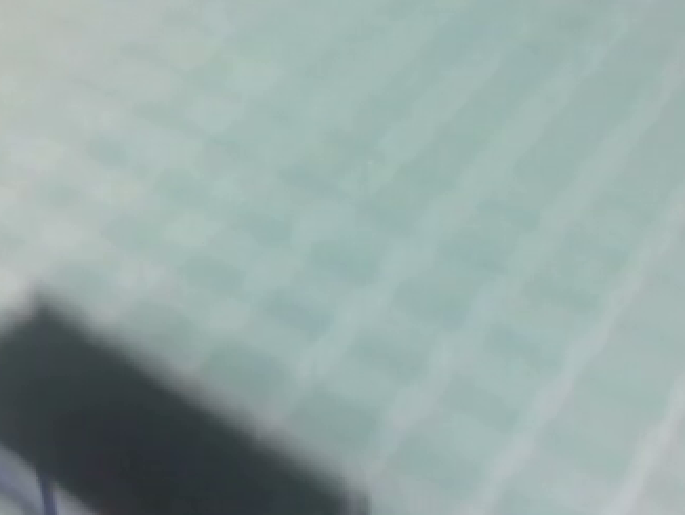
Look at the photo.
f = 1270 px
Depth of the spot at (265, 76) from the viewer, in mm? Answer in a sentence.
The z-distance from the camera to the spot at (265, 76) is 768 mm.
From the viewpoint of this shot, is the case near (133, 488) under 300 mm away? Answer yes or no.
no
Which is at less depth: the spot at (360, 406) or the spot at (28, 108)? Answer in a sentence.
Comparing the spot at (360, 406) with the spot at (28, 108), the nearer to the camera is the spot at (360, 406).
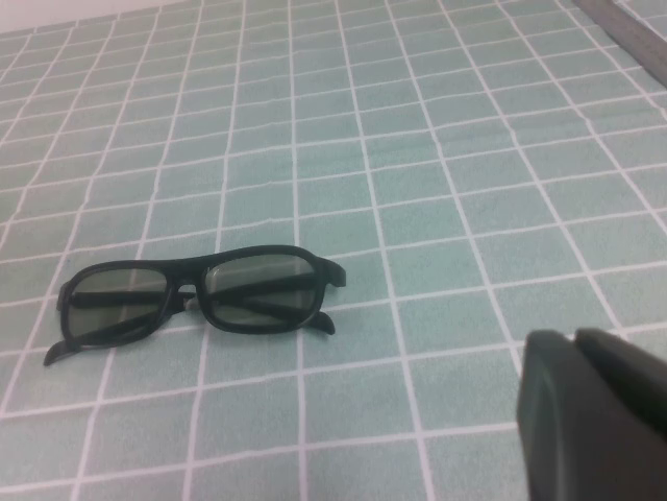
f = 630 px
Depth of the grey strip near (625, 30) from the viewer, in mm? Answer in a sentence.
The z-distance from the camera to the grey strip near (625, 30) is 522 mm.
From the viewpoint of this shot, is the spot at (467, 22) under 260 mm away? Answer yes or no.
no
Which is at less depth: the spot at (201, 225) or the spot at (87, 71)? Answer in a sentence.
Comparing the spot at (201, 225) with the spot at (87, 71), the nearer to the camera is the spot at (201, 225).
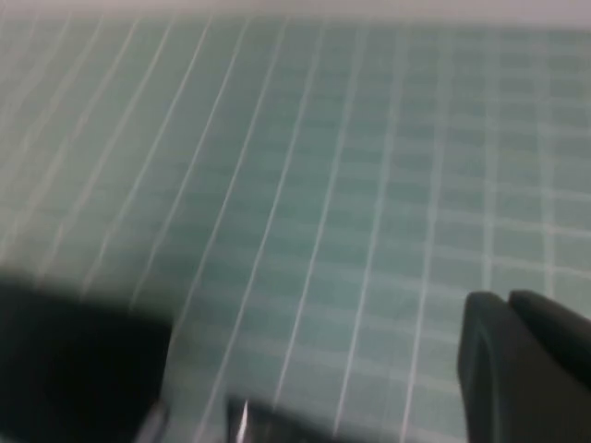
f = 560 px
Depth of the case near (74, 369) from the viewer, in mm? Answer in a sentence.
The z-distance from the camera to the case near (74, 369) is 425 mm.
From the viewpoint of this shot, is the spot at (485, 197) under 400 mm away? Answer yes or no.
no
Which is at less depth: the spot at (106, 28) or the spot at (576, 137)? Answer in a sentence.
Comparing the spot at (106, 28) with the spot at (576, 137), the nearer to the camera is the spot at (576, 137).
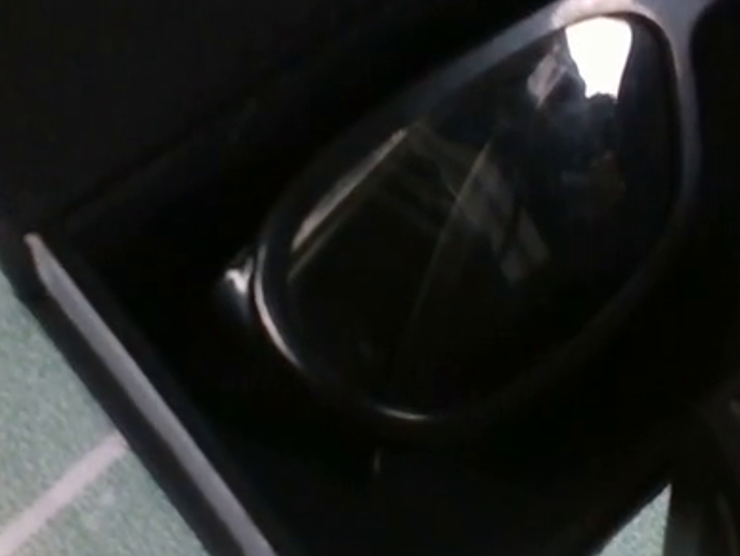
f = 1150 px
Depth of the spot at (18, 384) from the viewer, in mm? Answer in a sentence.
The z-distance from the camera to the spot at (18, 384) is 143 mm.
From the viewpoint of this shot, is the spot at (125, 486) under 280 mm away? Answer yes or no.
yes
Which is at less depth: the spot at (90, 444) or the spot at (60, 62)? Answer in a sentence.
Comparing the spot at (90, 444) with the spot at (60, 62), the nearer to the camera is the spot at (60, 62).
